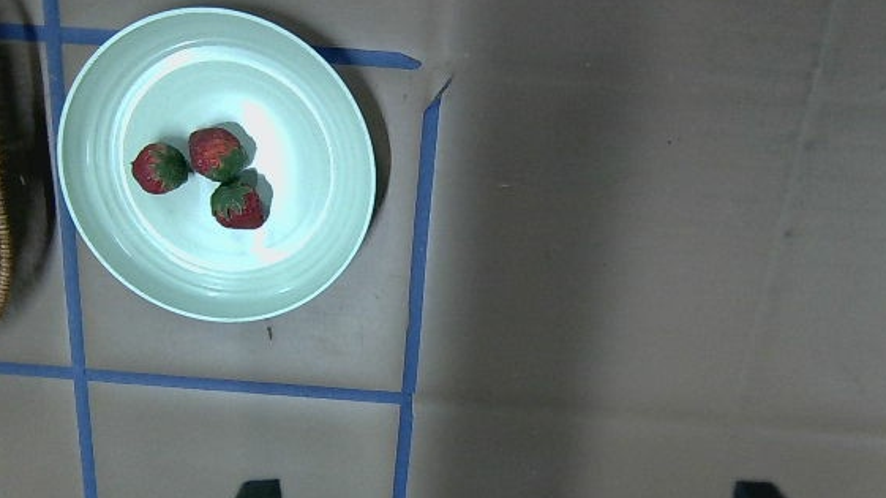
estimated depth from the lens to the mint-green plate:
0.454 m
